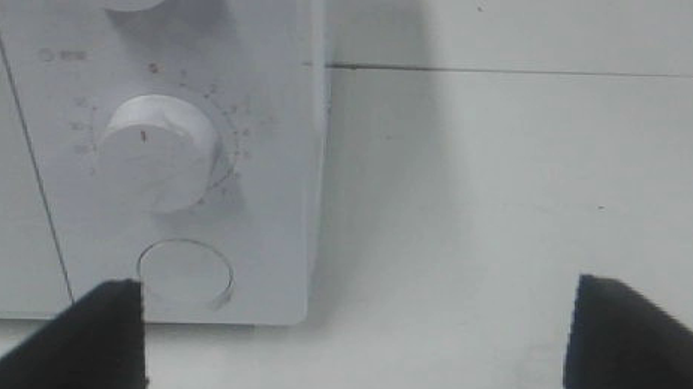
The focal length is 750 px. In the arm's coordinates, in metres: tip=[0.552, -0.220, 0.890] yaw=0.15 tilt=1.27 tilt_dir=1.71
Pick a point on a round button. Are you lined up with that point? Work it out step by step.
Round button: at (184, 274)
Spot straight below the gripper: below the image
Error right in the image ≈ -0.058 m
Error up in the image ≈ 0.121 m
Image right, in the arm's axes = (cos(yaw), sin(yaw)) = (cos(0.15), sin(0.15)) = (0.989, 0.149)
Image up, in the arm's axes = (-sin(yaw), cos(yaw)) = (-0.149, 0.989)
Move = error right × image right + error up × image up = -0.058 × (0.989, 0.149) + 0.121 × (-0.149, 0.989) = (-0.075, 0.111) m
Target = tip + move = (0.552, -0.220) + (-0.075, 0.111) = (0.477, -0.109) m
Distance to move = √((-0.075)² + 0.111²) = 0.134 m
Lined up (within 0.02 m)? 0.134 ≥ 0.02, so no
